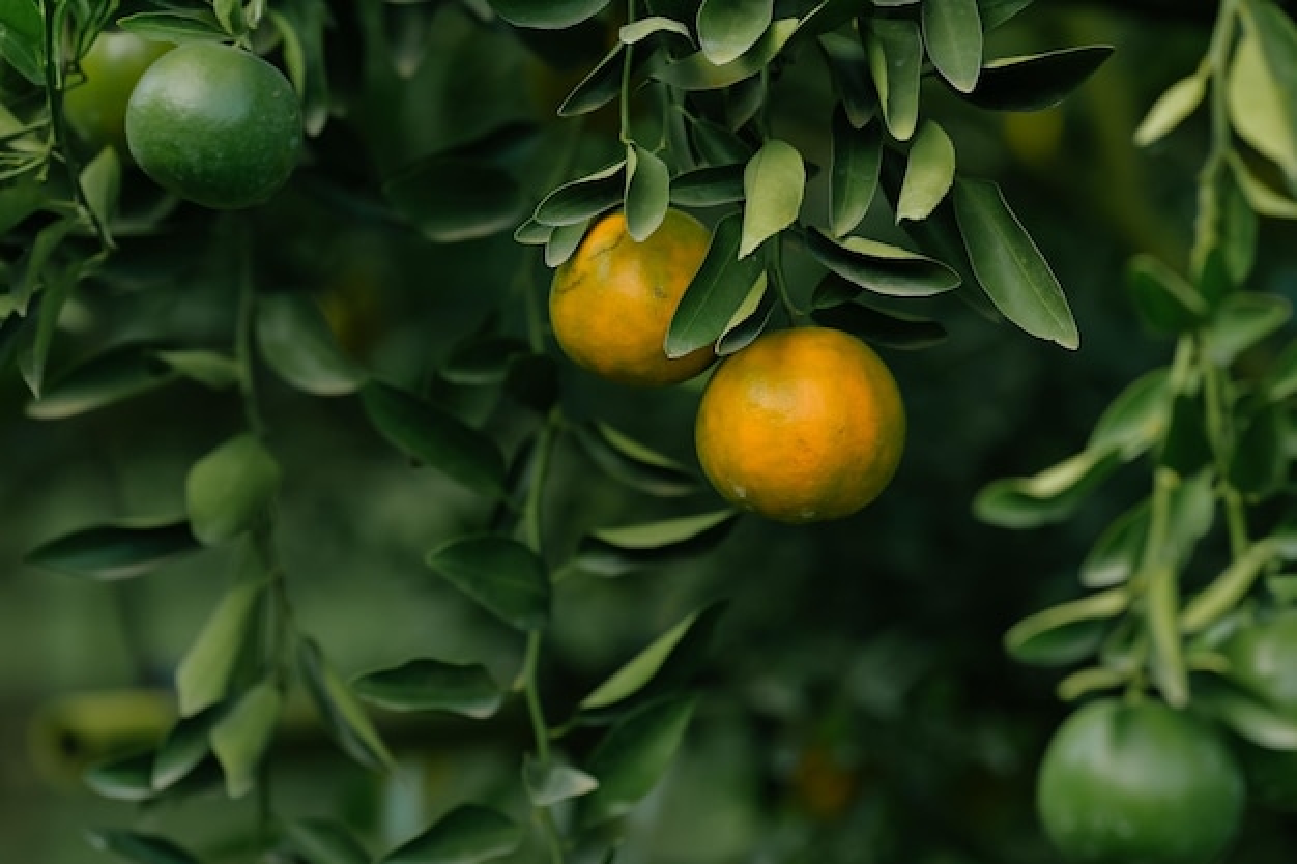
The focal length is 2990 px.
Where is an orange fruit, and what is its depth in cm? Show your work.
Pixel: (800, 425)
Opposite edges: (697, 446), (904, 407)
Span in the image = sqrt((904 - 697)^2 + (446 - 407)^2) = 211 px
Real span ≈ 6.9 cm
Distance = focal length * real span / span in the image = 2990 * 6.9 / 211 = 97.8 cm
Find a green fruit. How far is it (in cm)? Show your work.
Pixel: (214, 125)
Opposite edges: (135, 92), (297, 160)
Span in the image = sqrt((297 - 135)^2 + (160 - 92)^2) = 176 px
Real span ≈ 5.6 cm
Distance = focal length * real span / span in the image = 2990 * 5.6 / 176 = 95.1 cm
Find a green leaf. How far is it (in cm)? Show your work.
Pixel: (1012, 264)
Opposite edges: (958, 181), (1063, 347)
Span in the image = sqrt((1063 - 958)^2 + (347 - 181)^2) = 196 px
Real span ≈ 6.3 cm
Distance = focal length * real span / span in the image = 2990 * 6.3 / 196 = 96.1 cm
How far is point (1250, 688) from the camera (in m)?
1.194
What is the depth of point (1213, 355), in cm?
122.2
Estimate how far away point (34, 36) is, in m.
0.959
